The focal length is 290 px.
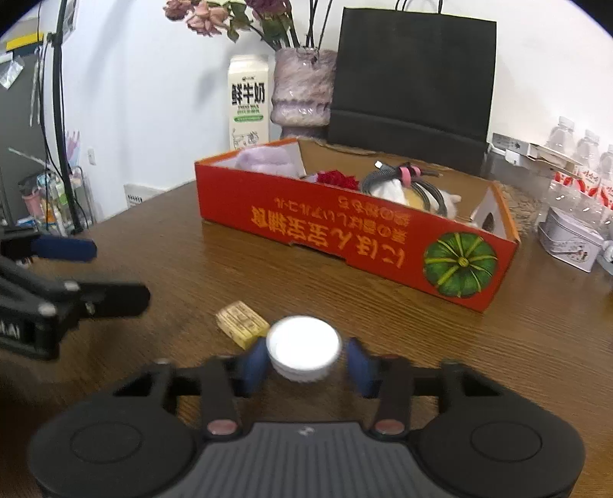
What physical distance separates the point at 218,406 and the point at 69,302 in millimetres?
86

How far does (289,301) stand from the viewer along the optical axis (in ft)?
0.697

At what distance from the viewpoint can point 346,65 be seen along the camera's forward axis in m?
0.360

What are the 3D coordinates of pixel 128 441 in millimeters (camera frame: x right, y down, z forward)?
(-38, 35, 44)

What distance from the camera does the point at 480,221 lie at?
311 millimetres

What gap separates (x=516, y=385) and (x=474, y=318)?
0.228ft

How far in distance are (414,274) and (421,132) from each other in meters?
0.264

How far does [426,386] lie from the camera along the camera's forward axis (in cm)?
8.5

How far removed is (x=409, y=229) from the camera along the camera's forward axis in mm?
203

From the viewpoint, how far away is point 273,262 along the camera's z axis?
0.253m

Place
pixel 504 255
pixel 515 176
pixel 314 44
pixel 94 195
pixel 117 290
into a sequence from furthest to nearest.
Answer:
pixel 94 195
pixel 314 44
pixel 515 176
pixel 504 255
pixel 117 290

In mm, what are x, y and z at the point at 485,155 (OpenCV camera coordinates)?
(258, -175, 328)

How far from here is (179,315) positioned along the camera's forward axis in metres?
0.192

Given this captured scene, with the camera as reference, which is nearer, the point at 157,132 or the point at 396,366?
the point at 396,366

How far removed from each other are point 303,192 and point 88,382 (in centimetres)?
22.0

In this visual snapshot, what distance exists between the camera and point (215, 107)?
62.5cm

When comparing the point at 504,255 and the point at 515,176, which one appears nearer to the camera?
the point at 504,255

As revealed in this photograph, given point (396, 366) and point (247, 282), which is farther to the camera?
point (247, 282)

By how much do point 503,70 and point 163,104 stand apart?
0.906 m

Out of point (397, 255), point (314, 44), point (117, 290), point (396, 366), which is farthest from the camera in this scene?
point (314, 44)

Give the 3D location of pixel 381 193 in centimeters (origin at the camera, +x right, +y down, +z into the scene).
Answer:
(7.3, -8.2, 26.8)

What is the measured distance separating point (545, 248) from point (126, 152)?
131.0 centimetres

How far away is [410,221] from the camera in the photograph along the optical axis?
0.199 m
